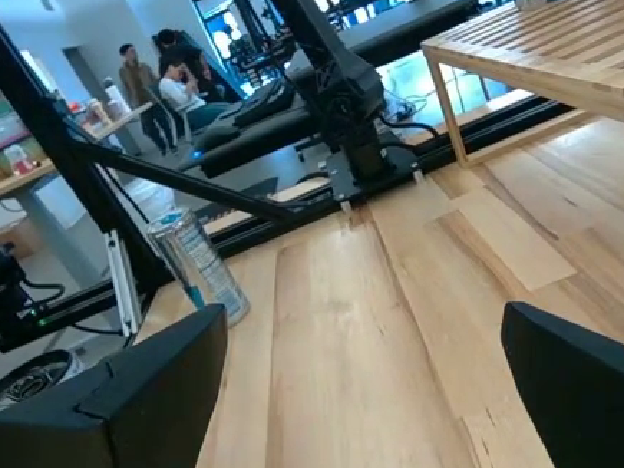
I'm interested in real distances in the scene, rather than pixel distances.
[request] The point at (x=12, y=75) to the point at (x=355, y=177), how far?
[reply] 44.5 centimeters
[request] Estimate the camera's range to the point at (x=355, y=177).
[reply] 65.9 centimeters
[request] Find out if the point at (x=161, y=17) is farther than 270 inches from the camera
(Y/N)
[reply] N
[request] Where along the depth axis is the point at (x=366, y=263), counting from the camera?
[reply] 50.8 centimeters
